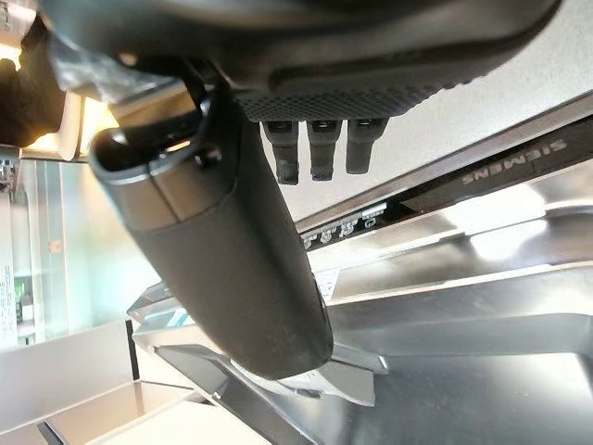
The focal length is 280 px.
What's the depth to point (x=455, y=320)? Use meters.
0.153 m
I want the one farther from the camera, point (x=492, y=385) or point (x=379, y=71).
point (x=492, y=385)
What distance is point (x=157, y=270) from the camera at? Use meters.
0.077 m
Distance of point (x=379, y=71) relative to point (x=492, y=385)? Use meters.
0.247 m
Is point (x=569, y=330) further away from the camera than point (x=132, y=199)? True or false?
true
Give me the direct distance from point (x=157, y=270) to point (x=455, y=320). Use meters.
0.152 m
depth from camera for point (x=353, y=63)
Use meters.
0.058 m
